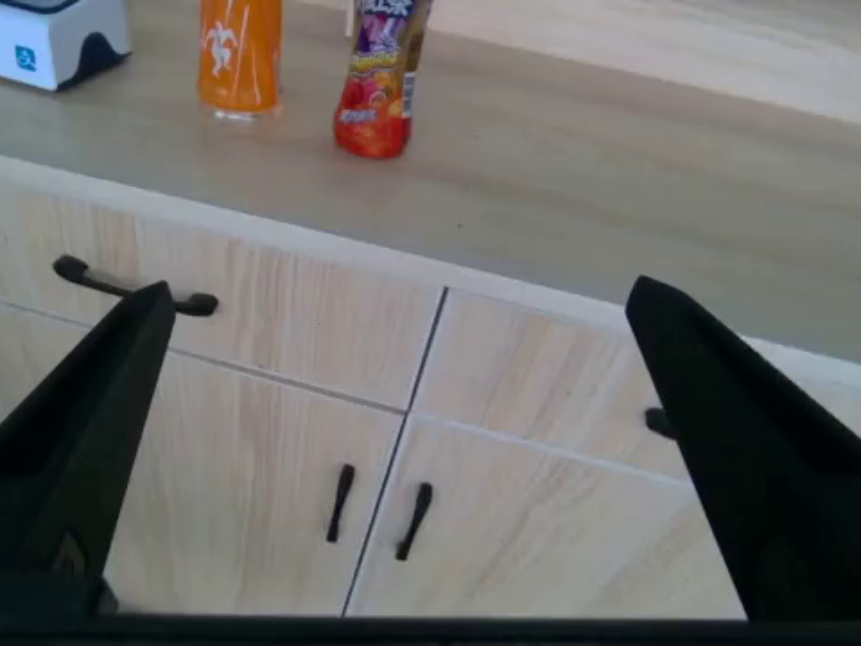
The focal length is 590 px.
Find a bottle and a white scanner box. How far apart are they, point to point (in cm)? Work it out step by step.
Bottle: pixel (373, 110), depth ≈ 44.7 cm
White scanner box: pixel (43, 43), depth ≈ 46.4 cm
Gap across the image ≈ 26.8 cm
Depth gap = 46.4 - 44.7 = 1.7 cm
Total distance = √(gap across the image² + depth gap²) = √(26.8² + 1.7²) = 26.9 cm
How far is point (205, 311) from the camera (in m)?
0.452
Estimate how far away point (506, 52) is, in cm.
72.3
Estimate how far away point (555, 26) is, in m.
0.718
